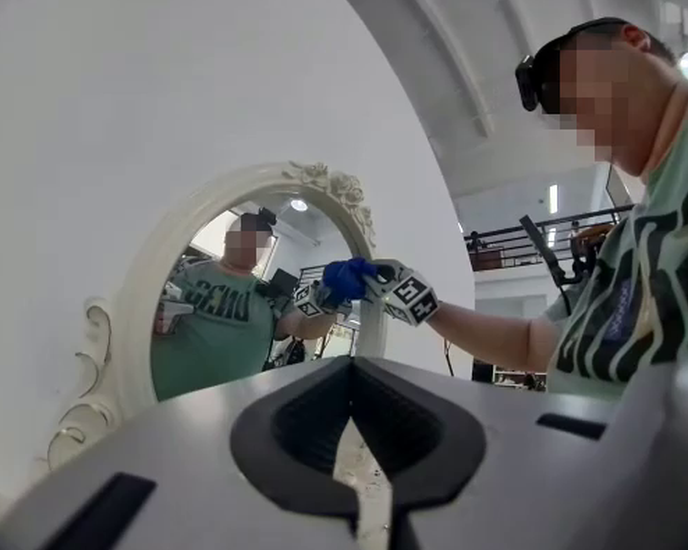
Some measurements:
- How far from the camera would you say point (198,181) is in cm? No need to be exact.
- Measured from the camera, point (198,181) is 26 centimetres away.
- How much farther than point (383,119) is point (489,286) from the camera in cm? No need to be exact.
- The difference in camera distance, point (489,286) minus point (383,119), is 302 centimetres.
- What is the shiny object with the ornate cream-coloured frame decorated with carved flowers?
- It is a mirror.
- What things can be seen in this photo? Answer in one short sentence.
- A person in a green T-shirt and a cap, an ornate mirror, a blue cloth, a hand-worn device with black-and-white markers, a railing and a black gripper are in view.
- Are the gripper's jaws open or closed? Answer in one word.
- Closed
